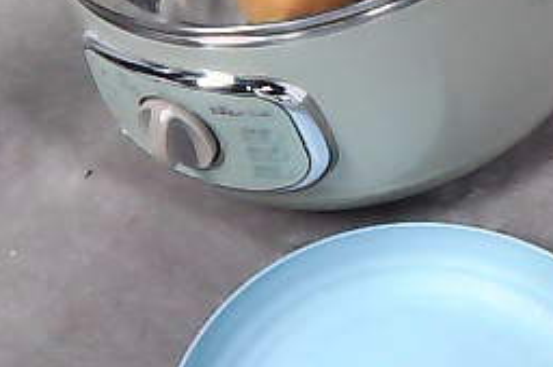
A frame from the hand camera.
the round knob at (180, 139) - width - 3.8 centimeters
range to the round knob at (180, 139) - 41.0 centimeters
